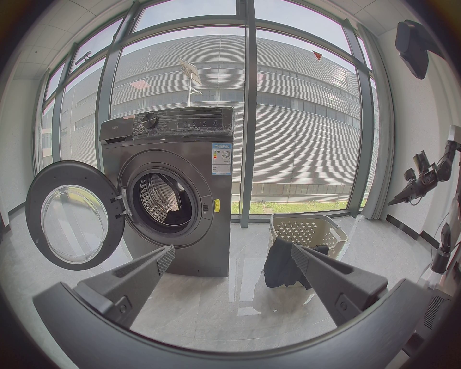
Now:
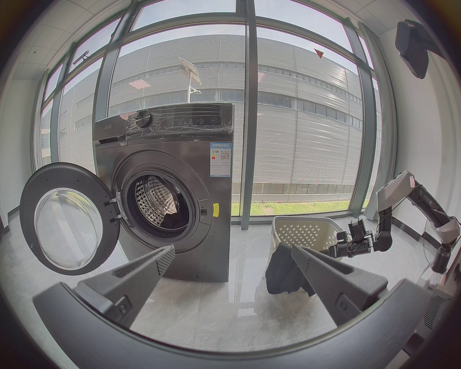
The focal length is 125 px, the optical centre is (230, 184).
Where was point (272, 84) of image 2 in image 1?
[272, 85]
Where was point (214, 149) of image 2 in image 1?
[215, 149]
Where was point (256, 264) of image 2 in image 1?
[255, 260]
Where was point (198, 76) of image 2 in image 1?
[198, 77]
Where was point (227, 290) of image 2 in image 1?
[227, 285]
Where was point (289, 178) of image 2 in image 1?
[289, 178]
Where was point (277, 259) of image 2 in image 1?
[274, 253]
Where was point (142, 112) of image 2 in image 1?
[149, 114]
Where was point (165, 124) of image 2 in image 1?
[170, 125]
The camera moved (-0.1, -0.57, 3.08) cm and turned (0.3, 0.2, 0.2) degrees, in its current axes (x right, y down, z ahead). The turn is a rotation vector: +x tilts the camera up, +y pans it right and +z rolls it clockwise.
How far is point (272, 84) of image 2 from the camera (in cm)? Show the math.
Same point in image 1: (272, 85)
Lens distortion: too large to triangulate
Depth by eye: about 83.9 cm
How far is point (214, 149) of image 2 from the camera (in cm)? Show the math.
Same point in image 1: (215, 149)
Lens distortion: small
Without the rotation = (215, 149) rotated by (-0.3, -0.2, -0.2) degrees = (214, 150)
Disparity in y = 150 - 149 = 1 px, too small to triangulate
Depth by eye: about 38.3 cm
